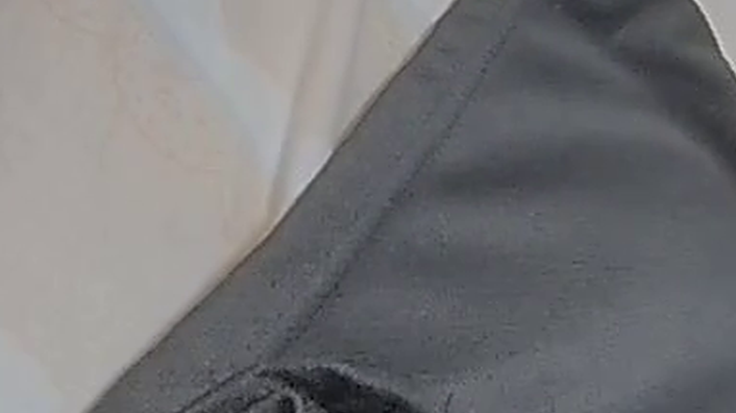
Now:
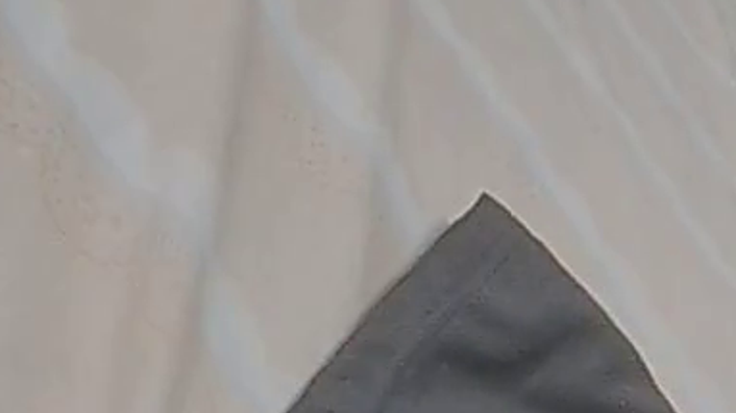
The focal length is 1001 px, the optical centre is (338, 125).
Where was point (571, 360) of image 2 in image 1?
[654, 20]
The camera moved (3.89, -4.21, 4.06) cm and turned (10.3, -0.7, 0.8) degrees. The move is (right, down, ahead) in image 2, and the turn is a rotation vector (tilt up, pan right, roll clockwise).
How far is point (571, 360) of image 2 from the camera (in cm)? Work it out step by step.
In image 1: (654, 20)
Lens distortion: too large to triangulate
Depth: about 25.5 cm
